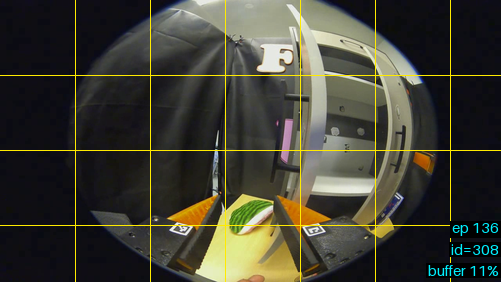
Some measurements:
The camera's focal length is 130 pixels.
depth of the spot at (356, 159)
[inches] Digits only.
19
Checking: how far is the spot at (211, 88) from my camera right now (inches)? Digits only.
22
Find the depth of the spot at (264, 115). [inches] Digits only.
28
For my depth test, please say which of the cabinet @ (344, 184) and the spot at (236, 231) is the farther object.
spot at (236, 231)
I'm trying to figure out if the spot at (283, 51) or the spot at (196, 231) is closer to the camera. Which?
spot at (196, 231)
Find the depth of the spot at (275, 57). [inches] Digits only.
24
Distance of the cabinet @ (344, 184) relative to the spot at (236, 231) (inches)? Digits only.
19
